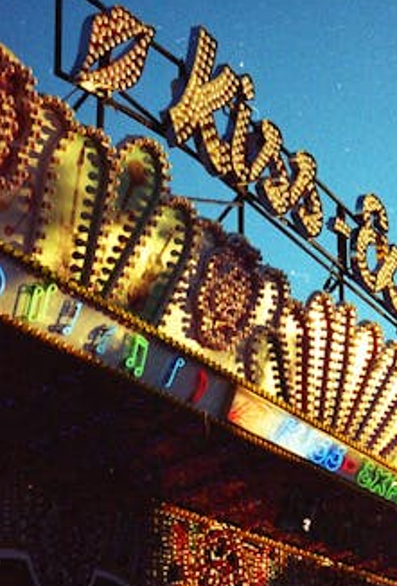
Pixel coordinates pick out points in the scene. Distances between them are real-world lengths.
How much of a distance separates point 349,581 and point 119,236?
9360mm

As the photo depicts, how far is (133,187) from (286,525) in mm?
5898

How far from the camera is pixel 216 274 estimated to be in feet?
35.3

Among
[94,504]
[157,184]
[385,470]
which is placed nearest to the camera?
[157,184]

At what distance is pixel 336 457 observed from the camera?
12.8m

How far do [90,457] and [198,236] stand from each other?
245cm

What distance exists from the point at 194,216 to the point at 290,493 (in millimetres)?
4381

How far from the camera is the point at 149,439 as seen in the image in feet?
35.5

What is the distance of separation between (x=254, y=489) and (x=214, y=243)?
342 cm

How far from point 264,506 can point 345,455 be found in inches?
47.8

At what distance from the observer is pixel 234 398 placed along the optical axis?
10.8 meters

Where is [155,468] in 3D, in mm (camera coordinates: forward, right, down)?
(11603, -429, 1762)

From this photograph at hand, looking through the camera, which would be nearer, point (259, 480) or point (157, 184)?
point (157, 184)

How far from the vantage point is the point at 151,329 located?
9.45 m

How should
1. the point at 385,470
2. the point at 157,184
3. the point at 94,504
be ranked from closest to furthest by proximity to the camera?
the point at 157,184 < the point at 94,504 < the point at 385,470

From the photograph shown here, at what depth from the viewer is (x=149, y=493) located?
485 inches

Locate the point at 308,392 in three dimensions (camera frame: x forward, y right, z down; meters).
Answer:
(12.50, 1.21, 1.10)

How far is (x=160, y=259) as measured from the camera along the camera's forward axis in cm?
997

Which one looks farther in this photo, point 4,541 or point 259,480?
point 259,480

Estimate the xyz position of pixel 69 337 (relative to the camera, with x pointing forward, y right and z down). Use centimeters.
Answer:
(859, -97, 33)

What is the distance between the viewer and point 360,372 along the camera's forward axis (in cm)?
1334

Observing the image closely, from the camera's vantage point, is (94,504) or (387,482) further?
(387,482)

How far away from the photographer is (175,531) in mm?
12769
